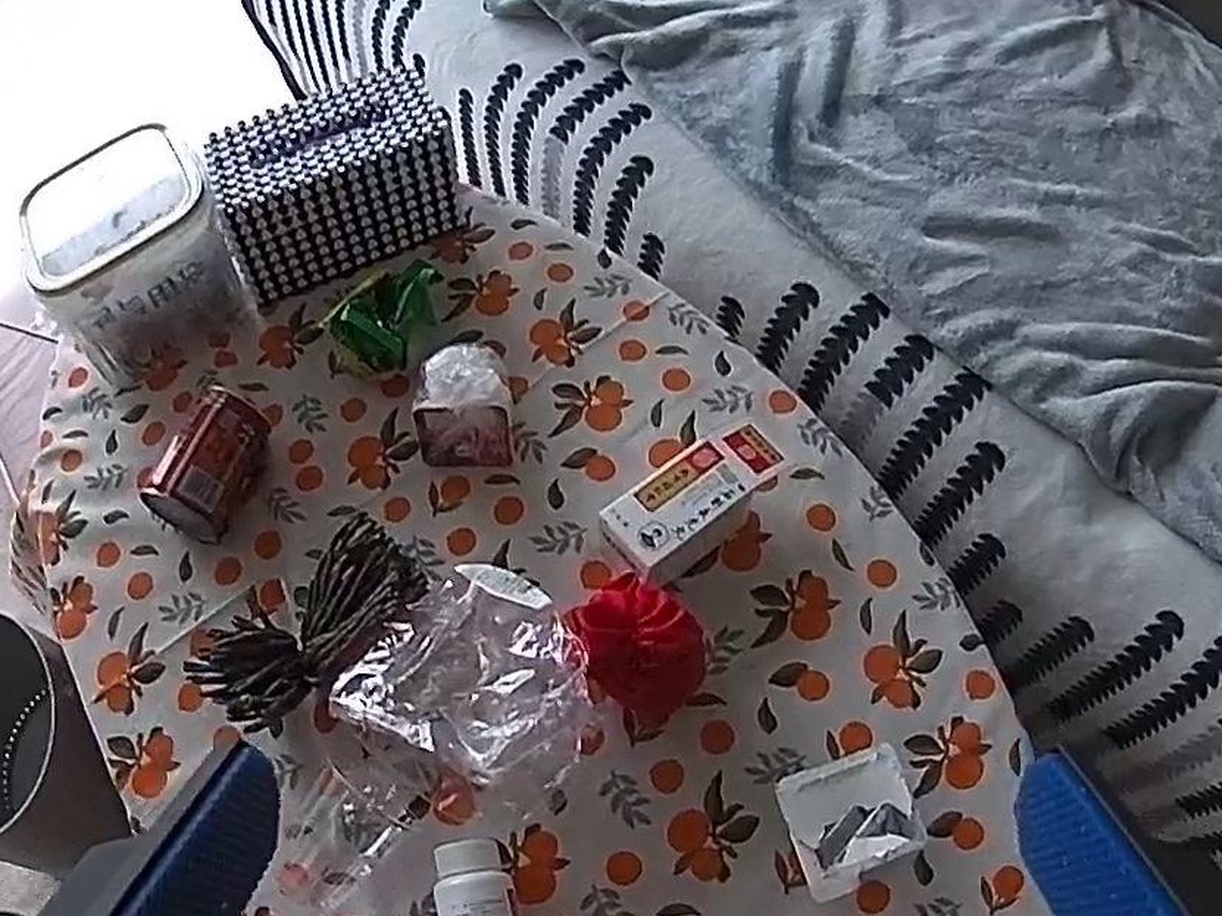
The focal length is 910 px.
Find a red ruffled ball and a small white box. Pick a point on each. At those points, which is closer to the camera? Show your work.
Red ruffled ball: pixel (643, 643), depth ~ 48.9 cm
Small white box: pixel (693, 500), depth ~ 55.6 cm
Depths: 48.9 < 55.6
Closer to the camera: red ruffled ball
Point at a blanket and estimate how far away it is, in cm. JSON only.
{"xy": [1088, 172], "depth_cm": 72.7}
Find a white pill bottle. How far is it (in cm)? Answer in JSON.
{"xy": [481, 915], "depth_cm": 44.3}
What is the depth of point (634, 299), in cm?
68.9
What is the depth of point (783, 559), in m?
0.594
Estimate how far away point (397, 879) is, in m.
0.487
